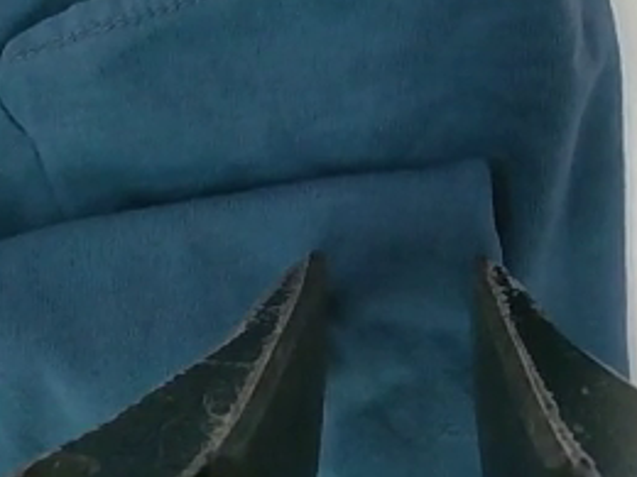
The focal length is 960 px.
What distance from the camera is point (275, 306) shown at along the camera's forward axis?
4.90 inches

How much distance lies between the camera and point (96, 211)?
0.167 m

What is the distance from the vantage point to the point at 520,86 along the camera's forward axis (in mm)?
145

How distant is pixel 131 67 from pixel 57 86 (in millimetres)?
13

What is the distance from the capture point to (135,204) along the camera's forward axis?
16.4cm

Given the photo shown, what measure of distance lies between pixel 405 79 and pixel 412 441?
0.057 m

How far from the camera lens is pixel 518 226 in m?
0.151

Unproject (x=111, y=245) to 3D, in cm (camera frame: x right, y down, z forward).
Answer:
(-3.2, 0.1, 15.5)

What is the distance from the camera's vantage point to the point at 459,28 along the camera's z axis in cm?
14.3

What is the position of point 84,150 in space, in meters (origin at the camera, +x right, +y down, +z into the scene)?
(-0.038, -0.015, 0.161)

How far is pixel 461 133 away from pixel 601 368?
58mm

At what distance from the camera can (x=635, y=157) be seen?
0.160 meters

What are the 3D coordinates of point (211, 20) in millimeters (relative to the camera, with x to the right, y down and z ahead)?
(-16, -34, 148)

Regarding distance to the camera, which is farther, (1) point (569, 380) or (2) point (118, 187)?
(2) point (118, 187)

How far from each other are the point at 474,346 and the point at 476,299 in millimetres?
10

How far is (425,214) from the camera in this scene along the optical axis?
14.7cm

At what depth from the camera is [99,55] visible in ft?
0.503

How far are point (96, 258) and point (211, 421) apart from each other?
72 mm

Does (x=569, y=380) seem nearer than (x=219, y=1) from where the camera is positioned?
Yes

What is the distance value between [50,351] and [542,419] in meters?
0.090
